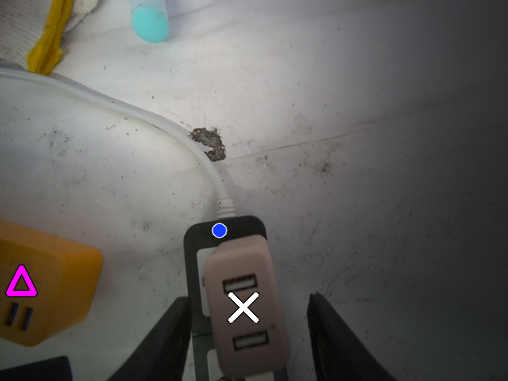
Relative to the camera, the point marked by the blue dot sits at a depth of 4.9 inches.
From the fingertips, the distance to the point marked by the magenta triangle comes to 5.3 inches.
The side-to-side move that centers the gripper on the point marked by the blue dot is 0.5 inches left.
